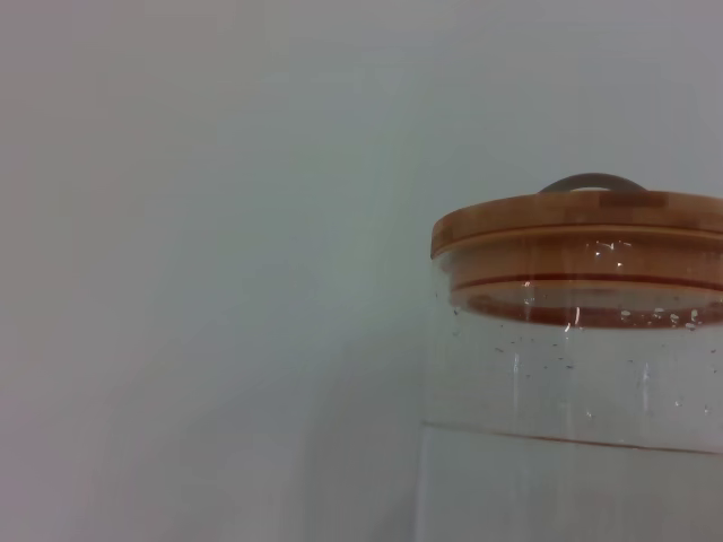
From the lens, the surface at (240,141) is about 429 mm away.
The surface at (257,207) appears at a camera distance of 420 mm.
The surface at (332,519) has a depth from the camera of 387 mm.
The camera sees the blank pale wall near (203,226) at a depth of 414 mm.
